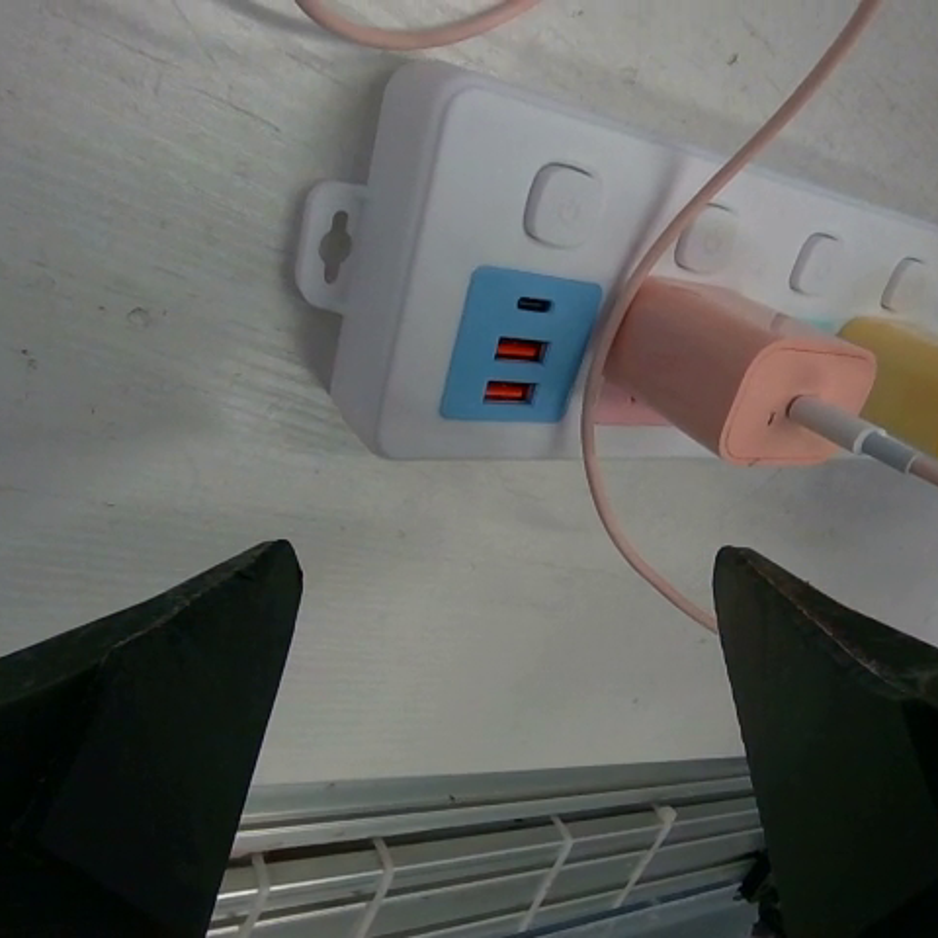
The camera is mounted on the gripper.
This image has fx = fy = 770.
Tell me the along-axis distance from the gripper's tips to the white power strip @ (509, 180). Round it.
0.06 m.
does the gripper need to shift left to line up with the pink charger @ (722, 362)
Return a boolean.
False
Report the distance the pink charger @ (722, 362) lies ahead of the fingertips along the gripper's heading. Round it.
0.03 m.
